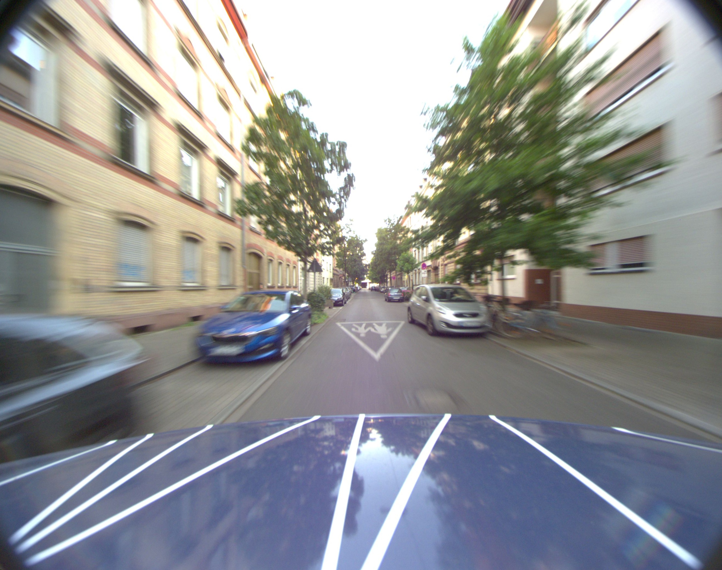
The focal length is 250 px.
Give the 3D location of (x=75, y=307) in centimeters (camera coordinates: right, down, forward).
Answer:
(-652, 45, 577)

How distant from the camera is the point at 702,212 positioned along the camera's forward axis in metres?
6.24

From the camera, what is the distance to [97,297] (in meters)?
6.21

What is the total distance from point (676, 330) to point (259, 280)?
17765 millimetres

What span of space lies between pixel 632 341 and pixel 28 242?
1428 cm

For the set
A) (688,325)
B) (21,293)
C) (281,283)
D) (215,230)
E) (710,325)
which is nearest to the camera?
(21,293)

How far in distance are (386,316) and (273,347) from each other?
8.98 meters

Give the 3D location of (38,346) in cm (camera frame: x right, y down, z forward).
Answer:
(-209, 38, 163)

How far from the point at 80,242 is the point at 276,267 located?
12960 millimetres

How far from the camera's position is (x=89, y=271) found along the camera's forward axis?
6.05m

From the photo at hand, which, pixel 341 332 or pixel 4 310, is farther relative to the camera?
pixel 341 332

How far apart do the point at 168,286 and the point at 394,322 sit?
8.43m

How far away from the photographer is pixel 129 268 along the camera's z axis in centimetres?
728

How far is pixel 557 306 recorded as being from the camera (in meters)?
12.9

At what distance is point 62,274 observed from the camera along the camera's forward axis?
18.2ft

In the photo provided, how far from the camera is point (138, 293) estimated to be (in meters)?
7.28

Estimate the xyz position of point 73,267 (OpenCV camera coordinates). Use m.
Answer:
(-6.55, -0.47, 5.76)

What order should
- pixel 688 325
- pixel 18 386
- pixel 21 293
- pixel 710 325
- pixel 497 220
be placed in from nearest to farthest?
pixel 18 386
pixel 21 293
pixel 710 325
pixel 688 325
pixel 497 220

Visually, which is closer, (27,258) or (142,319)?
(27,258)

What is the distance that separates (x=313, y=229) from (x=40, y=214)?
8218 mm

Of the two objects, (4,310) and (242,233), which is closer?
(4,310)

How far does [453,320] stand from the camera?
7.13m

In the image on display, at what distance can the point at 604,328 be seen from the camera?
8.58m
